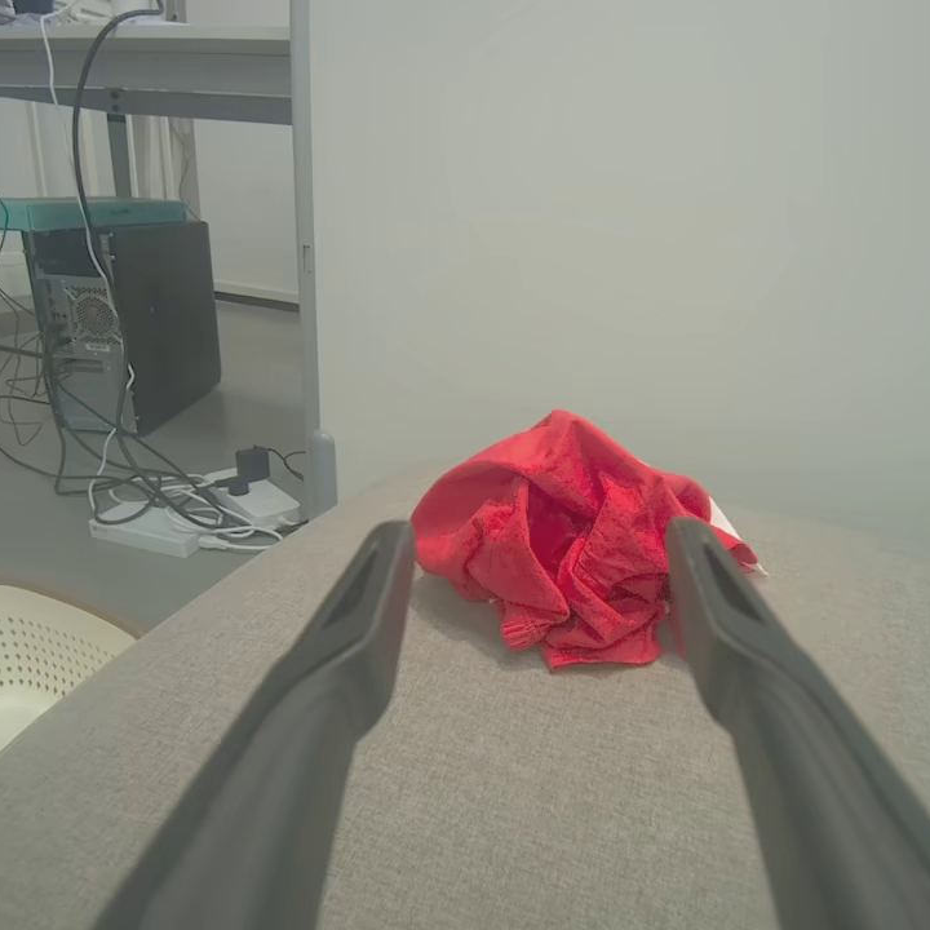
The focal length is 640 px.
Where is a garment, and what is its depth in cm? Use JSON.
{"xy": [543, 518], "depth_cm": 30.3}
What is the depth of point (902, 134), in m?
0.631
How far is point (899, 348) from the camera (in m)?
0.703
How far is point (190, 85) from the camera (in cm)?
85.3
